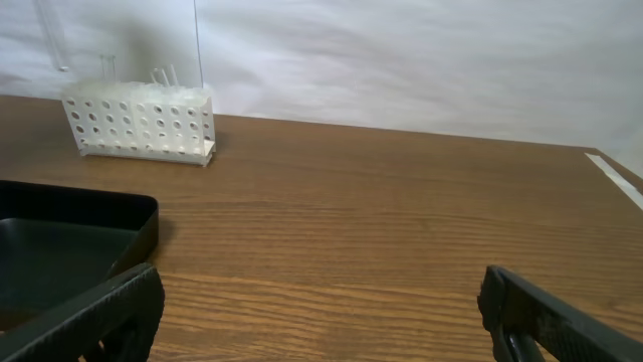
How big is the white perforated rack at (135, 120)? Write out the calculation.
Real size ≈ 18.5 cm
Edges: (67, 115), (213, 127)
Size in pixels = √((213 - 67)² + (127 - 115)²) = 146 px
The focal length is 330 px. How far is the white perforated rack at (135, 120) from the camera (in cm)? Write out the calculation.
Distance from the camera = focal length · real size / size in pixels = 330 · 18.5 / 146 = 41.8 cm
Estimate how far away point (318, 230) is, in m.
0.373
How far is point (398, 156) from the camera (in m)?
0.542
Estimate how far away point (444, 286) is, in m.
0.322
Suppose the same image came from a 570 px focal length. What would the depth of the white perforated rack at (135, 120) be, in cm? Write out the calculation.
Distance from the camera = focal length · real size / size in pixels = 570 · 18.5 / 146 = 72.2 cm
